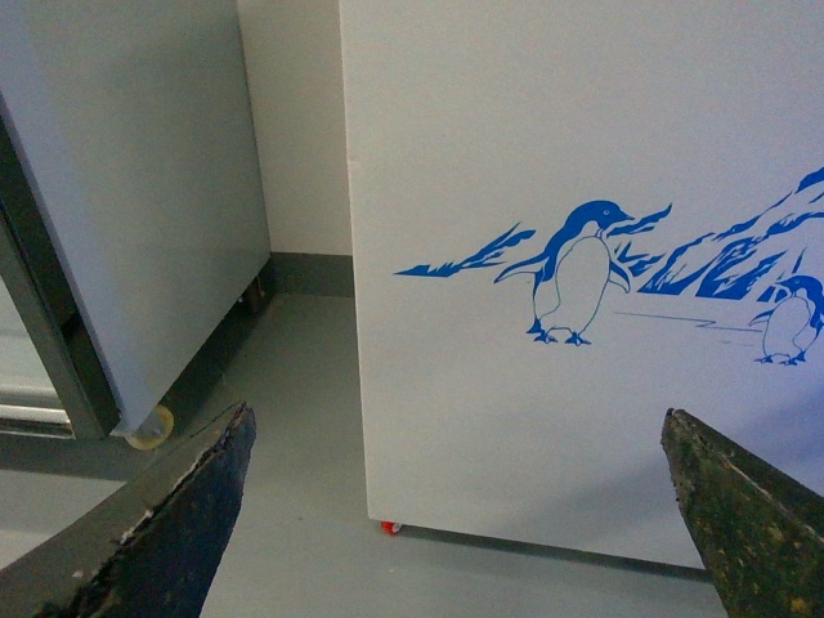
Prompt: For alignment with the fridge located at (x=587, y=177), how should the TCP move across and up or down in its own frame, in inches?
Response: Shift 4.5 inches to the right and 1.0 inches down.

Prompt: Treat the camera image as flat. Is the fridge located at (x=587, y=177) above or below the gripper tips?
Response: In the camera image, the fridge located at (x=587, y=177) is above the gripper tips.

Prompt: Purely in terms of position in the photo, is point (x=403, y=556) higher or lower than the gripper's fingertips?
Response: In the photo, point (x=403, y=556) appears lower than the gripper's fingertips.

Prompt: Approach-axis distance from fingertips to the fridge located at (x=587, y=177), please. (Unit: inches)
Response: Estimated 10.9 inches.

